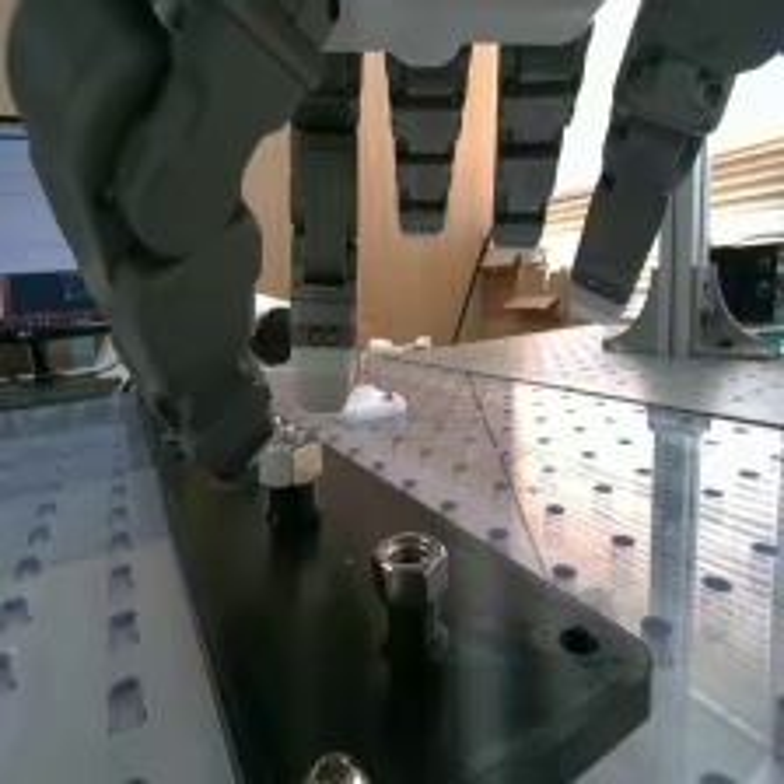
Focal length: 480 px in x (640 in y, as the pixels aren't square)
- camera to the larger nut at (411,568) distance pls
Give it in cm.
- It's 8.3 cm away.
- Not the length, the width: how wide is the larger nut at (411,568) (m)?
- I'd estimate 0.013 m.
